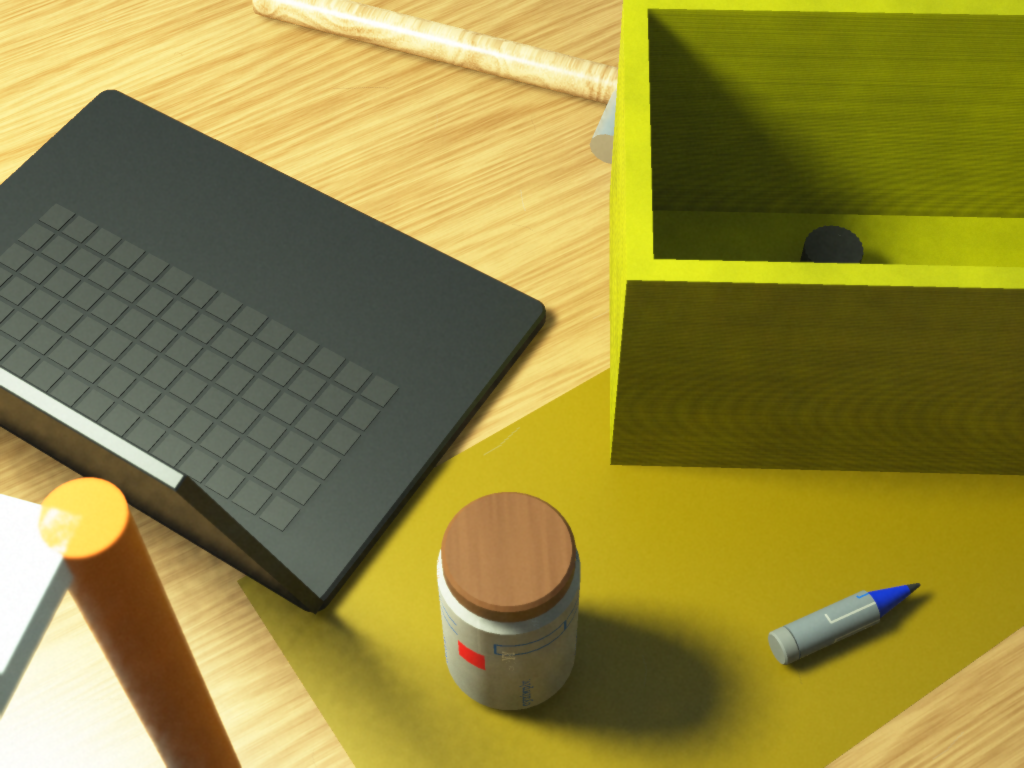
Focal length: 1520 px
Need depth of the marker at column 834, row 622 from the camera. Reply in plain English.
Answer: 78.9 centimetres, roughly.
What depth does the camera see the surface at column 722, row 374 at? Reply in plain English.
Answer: Estimated at 78.6 centimetres.
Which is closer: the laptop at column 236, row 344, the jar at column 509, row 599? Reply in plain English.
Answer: The jar, I think.
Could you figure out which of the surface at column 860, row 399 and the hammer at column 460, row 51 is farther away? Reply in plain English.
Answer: Probably the hammer at column 460, row 51.
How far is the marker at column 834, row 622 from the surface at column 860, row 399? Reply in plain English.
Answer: ~11.7 centimetres
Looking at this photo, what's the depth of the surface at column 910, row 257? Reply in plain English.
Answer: I'd estimate 94.3 centimetres.
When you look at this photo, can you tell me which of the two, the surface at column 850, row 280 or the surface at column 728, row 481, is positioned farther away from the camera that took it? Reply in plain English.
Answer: The surface at column 728, row 481 is the farther one.
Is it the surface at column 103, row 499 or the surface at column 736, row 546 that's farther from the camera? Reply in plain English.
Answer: The surface at column 736, row 546, I'd say.
